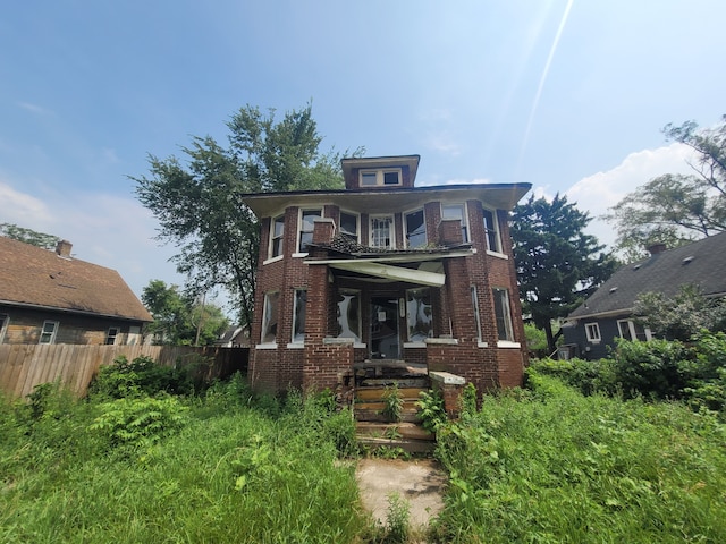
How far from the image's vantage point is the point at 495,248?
10.9 m

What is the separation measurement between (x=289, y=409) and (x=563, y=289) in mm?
24554

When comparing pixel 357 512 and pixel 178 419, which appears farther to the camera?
pixel 178 419

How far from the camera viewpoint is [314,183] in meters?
14.9

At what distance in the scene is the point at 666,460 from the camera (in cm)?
293

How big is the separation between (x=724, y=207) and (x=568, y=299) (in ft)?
41.0

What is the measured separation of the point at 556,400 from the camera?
658 centimetres

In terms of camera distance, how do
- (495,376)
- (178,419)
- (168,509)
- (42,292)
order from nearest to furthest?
(168,509)
(178,419)
(495,376)
(42,292)

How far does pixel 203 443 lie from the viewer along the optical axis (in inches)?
165

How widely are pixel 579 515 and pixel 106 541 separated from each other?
4012 millimetres

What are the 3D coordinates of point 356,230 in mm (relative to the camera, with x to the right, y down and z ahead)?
(-246, -1634, 11039)

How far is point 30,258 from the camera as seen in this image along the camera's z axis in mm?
15500

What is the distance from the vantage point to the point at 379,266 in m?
6.52

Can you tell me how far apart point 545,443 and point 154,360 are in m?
10.6

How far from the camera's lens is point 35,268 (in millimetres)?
15164

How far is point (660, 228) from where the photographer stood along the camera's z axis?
24.0 meters

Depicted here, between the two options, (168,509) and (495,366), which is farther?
(495,366)

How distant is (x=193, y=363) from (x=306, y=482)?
343 inches

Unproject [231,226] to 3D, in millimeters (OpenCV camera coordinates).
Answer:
(-6651, -2332, 14203)

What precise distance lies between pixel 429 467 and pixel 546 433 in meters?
1.75

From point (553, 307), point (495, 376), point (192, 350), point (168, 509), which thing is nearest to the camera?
point (168, 509)

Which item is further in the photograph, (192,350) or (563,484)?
(192,350)

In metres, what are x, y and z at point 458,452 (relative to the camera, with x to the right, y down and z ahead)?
(1.27, 2.40, 3.71)
